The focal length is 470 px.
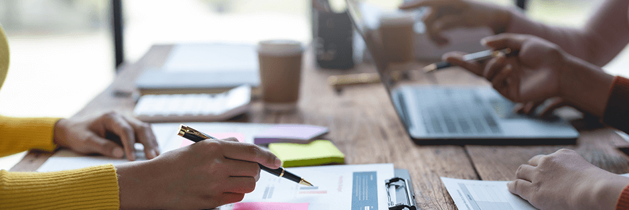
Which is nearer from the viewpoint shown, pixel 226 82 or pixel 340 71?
pixel 226 82

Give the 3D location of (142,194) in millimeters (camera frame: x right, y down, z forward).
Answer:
(-218, 114, 592)

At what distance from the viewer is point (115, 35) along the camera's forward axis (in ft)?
7.39

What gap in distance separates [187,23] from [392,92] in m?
4.36

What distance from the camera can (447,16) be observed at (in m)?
1.32

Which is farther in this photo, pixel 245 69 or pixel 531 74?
pixel 245 69

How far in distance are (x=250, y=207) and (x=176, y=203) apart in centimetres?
9

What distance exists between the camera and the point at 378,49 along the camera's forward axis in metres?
1.25

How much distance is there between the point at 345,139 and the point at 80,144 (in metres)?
0.48

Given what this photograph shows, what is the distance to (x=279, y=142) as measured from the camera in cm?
86

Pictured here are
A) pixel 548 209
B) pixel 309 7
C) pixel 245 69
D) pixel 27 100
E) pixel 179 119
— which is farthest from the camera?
pixel 27 100

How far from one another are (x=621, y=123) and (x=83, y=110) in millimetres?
1119

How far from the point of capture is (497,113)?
103 centimetres

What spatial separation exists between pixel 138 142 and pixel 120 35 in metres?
1.62

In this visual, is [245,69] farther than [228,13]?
No

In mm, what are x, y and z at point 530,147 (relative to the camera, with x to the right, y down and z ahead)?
(397, 79, 854)

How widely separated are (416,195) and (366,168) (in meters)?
0.11

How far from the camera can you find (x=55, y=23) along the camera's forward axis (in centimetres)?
493

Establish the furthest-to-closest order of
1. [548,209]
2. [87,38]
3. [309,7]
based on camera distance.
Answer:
[87,38], [309,7], [548,209]

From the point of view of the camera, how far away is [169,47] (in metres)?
1.90

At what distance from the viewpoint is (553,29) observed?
1.34 metres

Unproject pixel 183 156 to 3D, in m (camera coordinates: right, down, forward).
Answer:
(-0.17, 0.07, 0.60)

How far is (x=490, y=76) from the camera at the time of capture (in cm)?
103
